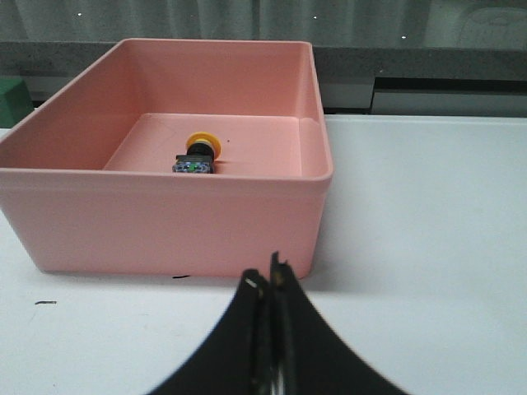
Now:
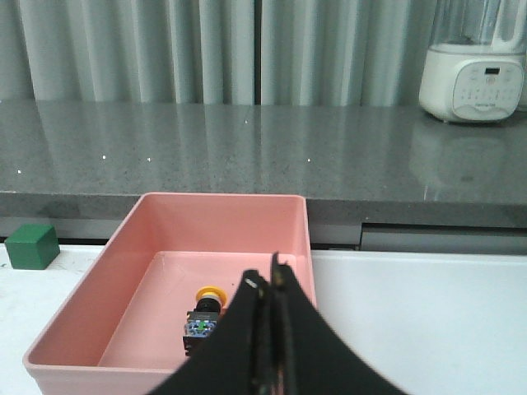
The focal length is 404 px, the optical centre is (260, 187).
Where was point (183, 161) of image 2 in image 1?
[170, 18]
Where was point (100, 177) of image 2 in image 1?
[73, 29]
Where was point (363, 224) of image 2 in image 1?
[376, 79]
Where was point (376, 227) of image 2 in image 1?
[390, 87]
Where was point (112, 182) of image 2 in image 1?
[88, 33]
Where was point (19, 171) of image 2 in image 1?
out of view
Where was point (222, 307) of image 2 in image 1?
[216, 158]
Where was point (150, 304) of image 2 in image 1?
[136, 157]
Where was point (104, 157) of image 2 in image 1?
[79, 14]
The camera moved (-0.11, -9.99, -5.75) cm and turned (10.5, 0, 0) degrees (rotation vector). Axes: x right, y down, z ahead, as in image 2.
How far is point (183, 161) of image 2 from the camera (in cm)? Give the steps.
Match in image 1: (170, 18)
Lens distortion: small
Without the rotation = (170, 18) rotated by (-10.5, 0, 0) degrees = (175, 100)
Disparity in y = 100 - 161 = -61 px
Pixels from centre = 100 - 187 = -87 px
Depth = (focal length * move down - pixels from centre * move ahead) / disparity = (404 * (-9.99) - (-87) * (-5.75)) / (-61) = (-4035.96 - 500.25) / (-61) = -4536.21 / (-61) = 74.4 cm
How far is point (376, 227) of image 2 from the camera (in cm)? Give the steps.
Match in image 1: (390, 87)
Lens distortion: small
Without the rotation = (390, 87) rotated by (-10.5, 0, 0) degrees = (386, 163)
Disparity in y = 163 - 227 = -64 px
Pixels from centre = 163 - 187 = -24 px
Depth = (focal length * move down - pixels from centre * move ahead) / disparity = (404 * (-9.99) - (-24) * (-5.75)) / (-64) = (-4035.96 - 138) / (-64) = -4173.96 / (-64) = 65.2 cm
